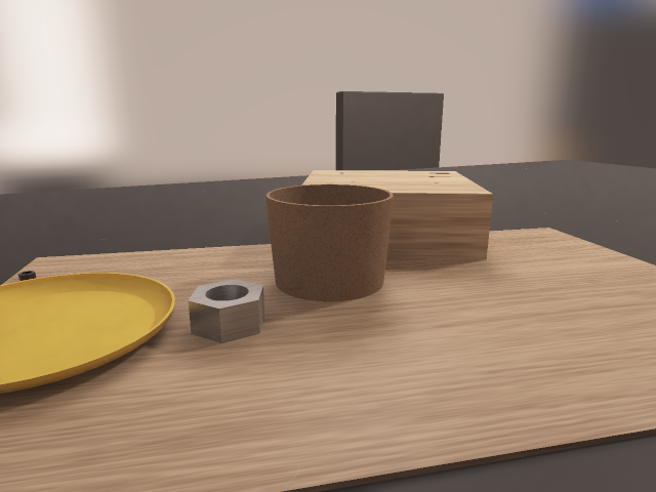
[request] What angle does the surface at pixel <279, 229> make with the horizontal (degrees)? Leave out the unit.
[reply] 86
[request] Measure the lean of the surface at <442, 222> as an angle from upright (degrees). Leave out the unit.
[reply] 0
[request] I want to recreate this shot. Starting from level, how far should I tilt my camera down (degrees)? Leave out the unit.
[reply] 16
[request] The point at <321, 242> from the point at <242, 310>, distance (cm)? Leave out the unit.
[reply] 6.8
